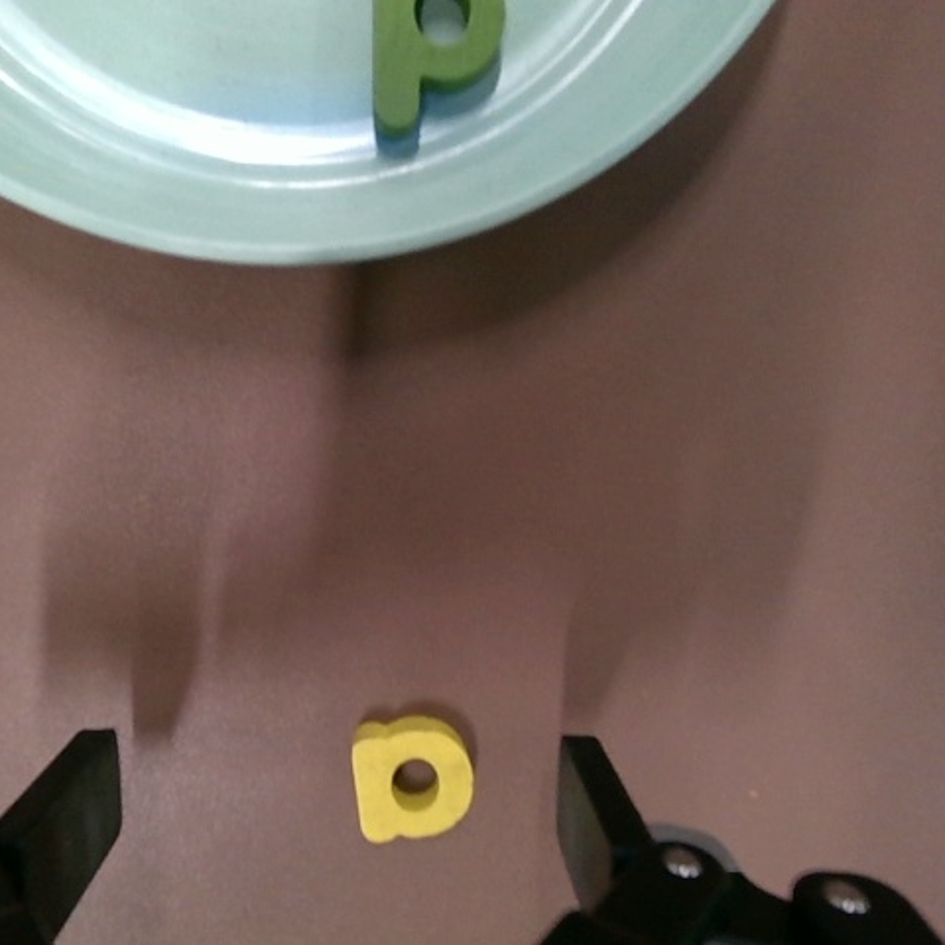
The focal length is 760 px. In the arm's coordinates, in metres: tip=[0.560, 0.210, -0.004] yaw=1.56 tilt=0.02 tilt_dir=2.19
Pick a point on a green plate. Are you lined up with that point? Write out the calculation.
Green plate: pixel (170, 126)
Spot straight below the gripper: (346, 752)
Offset right in the image ≈ -0.029 m
Offset up in the image ≈ 0.127 m
Image right, in the arm's axes = (cos(yaw), sin(yaw)) = (cos(1.56), sin(1.56)) = (0.011, 1.000)
Image up, in the arm's axes = (-sin(yaw), cos(yaw)) = (-1.000, 0.011)
Move = offset right * image right + offset up * image up = -0.029 * (0.011, 1.000) + 0.127 * (-1.000, 0.011) = (-0.127, -0.028) m
Target = tip + move = (0.560, 0.210) + (-0.127, -0.028) = (0.433, 0.182) m
Length of the move = sqrt((-0.127)^2 + (-0.028)^2) = 0.130 m
Lined up (within 0.02 m)? 0.130 >= 0.02, so no
